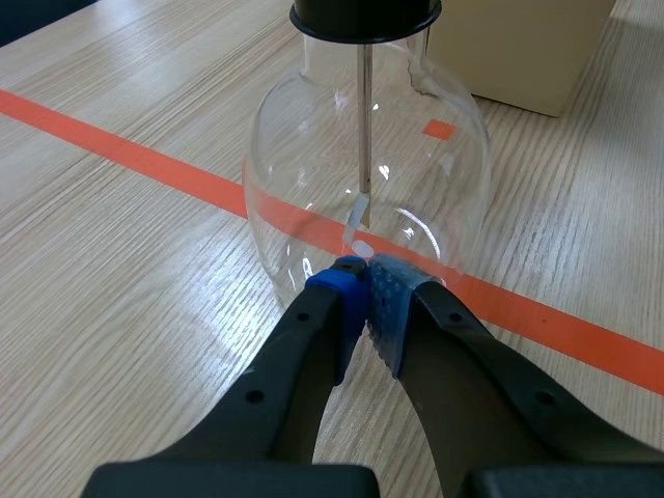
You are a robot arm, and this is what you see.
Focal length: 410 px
Input: Estimate the true distance between the surface at [118, 239] and the surface at [369, 368]. Report lengths in mm. No need to be exact. Spell it out.
Output: One hundred forty-nine millimetres
Input: What's the distance from my viewpoint to the surface at [369, 368]? Report lengths in mm. No need to be exact. Spell it out.
Output: One hundred sixty-seven millimetres
Input: Is the surface at [368, 39] set back farther from the camera than the surface at [25, 153]? Return a boolean.
Output: False
Input: How far away does the surface at [118, 239] sit from the point where this was shot? Report lengths in mm. No need to be exact. Spell it out.
Output: Two hundred fifteen millimetres
Input: Checking: how far is the surface at [528, 276] from my camera right now? Report lengths in mm. No need to be exact. Spell it out.
Output: One hundred ninety-one millimetres
Input: what is distance between the surface at [368, 39] and the surface at [25, 153]
Report lengths in mm. No need to be exact. Spell it out.
Output: Two hundred seventy millimetres
